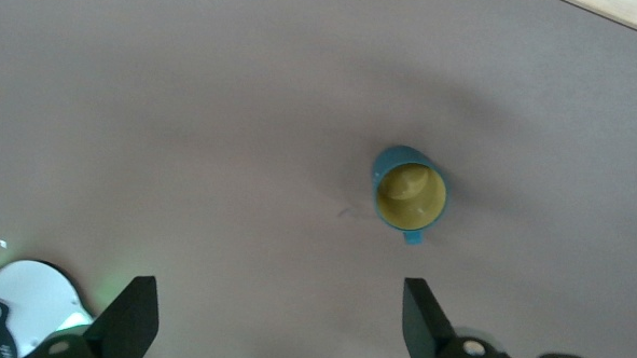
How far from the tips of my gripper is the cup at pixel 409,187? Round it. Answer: 39 cm
